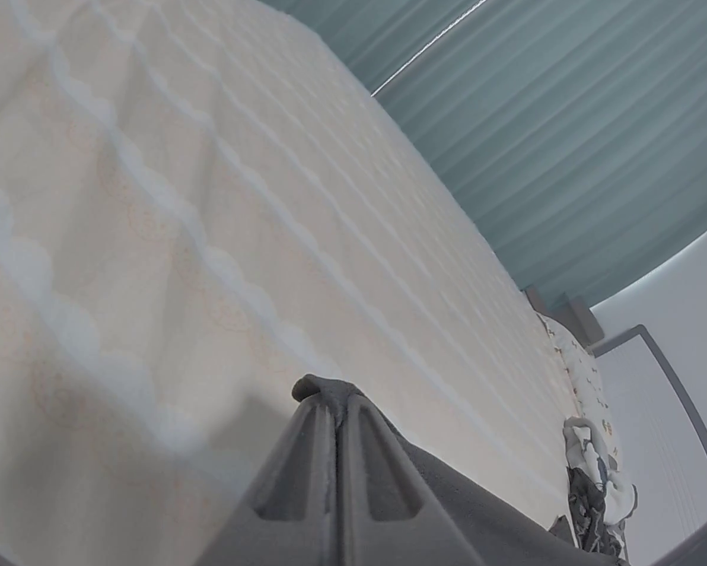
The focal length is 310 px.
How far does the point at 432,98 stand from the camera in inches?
46.06

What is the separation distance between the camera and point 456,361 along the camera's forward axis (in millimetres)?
333

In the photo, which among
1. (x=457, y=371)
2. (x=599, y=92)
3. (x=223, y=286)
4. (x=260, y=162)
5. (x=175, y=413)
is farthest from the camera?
(x=599, y=92)

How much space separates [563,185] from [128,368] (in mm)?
1674

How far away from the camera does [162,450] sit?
0.304 ft

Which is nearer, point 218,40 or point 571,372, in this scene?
point 218,40

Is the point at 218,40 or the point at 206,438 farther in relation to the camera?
the point at 218,40

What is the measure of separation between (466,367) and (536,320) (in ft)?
3.433

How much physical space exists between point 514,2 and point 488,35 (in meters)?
0.193

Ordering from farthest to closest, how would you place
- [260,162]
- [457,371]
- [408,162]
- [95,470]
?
1. [408,162]
2. [457,371]
3. [260,162]
4. [95,470]

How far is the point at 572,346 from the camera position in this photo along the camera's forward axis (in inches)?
46.82

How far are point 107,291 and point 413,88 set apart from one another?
1398 mm

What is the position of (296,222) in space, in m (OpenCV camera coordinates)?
(-0.042, -0.045, 0.224)

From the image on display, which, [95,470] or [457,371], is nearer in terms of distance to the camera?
[95,470]

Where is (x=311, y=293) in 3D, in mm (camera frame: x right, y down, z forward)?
(-28, 7, 200)

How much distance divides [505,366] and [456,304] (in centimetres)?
16.3

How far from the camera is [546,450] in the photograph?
1.525ft

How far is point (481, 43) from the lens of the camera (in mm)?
996

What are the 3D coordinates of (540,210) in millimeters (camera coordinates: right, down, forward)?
(928, -332, 1360)

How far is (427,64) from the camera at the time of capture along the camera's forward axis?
1092 mm

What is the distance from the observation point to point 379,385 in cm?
21.0

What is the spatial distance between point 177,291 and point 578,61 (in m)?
1.626

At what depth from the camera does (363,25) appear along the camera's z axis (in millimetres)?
1035
